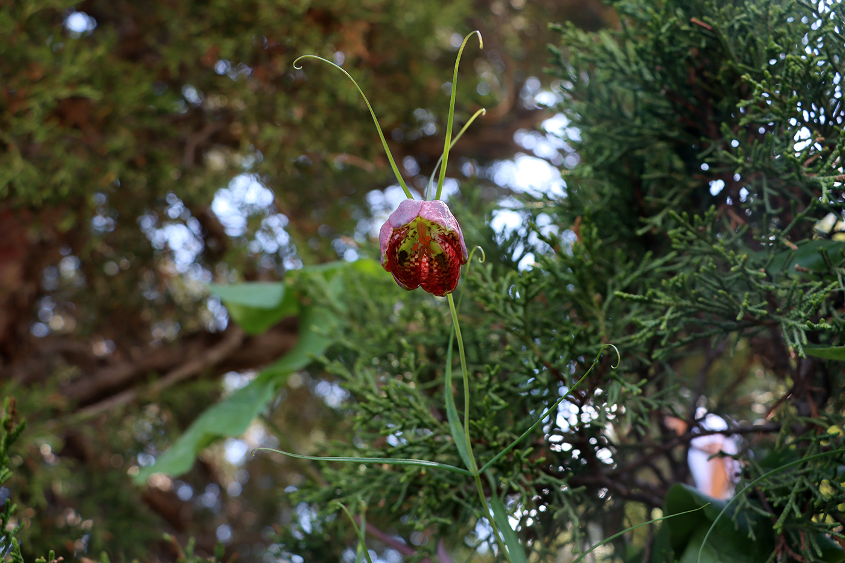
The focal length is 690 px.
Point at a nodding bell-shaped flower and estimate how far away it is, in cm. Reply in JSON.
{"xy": [424, 247], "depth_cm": 23.7}
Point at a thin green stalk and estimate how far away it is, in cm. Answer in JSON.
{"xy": [466, 378], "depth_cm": 23.2}
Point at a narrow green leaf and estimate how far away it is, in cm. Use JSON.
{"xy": [375, 461], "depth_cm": 23.3}
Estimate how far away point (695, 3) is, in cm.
33.5
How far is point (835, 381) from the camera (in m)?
0.331
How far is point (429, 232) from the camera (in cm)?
23.8
